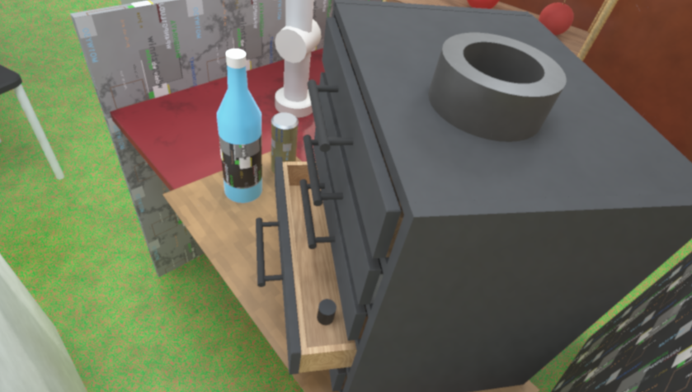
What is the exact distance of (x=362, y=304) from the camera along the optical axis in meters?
0.449

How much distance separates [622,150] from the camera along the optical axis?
399mm

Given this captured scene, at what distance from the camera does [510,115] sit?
0.363m

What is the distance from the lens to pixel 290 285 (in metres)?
0.546

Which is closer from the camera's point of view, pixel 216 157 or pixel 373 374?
pixel 373 374

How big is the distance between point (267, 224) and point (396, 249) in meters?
0.345

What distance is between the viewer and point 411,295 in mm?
386

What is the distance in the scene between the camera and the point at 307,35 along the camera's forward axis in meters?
0.931

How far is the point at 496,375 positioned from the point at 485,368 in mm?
45

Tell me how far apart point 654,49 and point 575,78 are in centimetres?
74.4

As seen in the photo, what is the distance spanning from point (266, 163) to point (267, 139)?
0.086 metres

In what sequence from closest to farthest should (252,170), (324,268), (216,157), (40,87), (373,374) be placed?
1. (373,374)
2. (324,268)
3. (252,170)
4. (216,157)
5. (40,87)

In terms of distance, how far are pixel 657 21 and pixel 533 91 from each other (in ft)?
3.002

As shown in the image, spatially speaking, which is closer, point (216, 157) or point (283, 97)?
point (216, 157)

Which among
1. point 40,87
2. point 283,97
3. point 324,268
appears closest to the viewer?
point 324,268

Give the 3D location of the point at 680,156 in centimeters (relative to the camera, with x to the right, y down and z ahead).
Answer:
(32.1, -3.8, 40.6)

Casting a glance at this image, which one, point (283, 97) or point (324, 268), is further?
point (283, 97)

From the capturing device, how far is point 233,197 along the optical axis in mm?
836

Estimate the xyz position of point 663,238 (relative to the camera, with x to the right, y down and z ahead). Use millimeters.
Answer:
(293, 40, 389)

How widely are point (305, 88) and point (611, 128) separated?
746 mm

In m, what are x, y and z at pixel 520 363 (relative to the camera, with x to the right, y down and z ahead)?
(0.240, 0.231, 0.582)

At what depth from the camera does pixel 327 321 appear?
57.1cm

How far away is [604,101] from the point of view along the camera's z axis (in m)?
0.463
